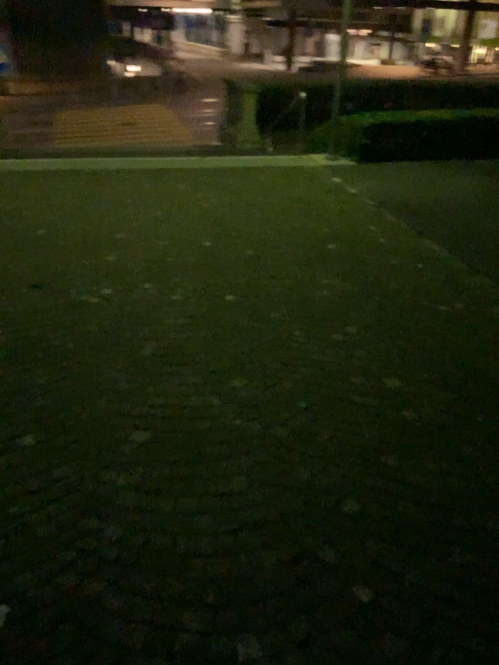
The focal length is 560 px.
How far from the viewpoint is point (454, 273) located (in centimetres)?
494

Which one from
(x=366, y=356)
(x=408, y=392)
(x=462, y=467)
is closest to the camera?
(x=462, y=467)

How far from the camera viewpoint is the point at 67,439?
2.81 meters

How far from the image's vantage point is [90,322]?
390cm

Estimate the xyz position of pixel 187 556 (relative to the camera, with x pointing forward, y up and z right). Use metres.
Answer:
(2.22, -0.92, -0.24)

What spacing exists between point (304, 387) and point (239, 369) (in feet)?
1.40

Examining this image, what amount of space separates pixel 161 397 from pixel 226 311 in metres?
1.14

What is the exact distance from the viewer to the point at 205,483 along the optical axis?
2586 millimetres

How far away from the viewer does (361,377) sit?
3391mm

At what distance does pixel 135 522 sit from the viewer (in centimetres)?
236

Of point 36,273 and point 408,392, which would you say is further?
point 36,273

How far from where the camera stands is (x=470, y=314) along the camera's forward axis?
418cm

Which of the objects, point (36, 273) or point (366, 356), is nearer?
point (366, 356)

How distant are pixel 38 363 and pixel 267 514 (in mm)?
1771

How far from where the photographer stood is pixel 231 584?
2123mm

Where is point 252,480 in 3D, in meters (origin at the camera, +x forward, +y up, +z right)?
(2.62, -0.73, 0.02)

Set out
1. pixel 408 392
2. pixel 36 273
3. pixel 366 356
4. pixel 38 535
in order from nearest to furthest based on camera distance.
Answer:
pixel 38 535, pixel 408 392, pixel 366 356, pixel 36 273

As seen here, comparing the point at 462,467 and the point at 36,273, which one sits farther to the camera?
the point at 36,273

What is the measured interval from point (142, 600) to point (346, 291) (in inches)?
118

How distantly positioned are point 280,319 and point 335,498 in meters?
1.72

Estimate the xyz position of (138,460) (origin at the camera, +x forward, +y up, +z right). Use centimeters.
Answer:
(270, -65, -54)

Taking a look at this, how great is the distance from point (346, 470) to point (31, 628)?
1.47 metres

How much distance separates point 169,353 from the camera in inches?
141
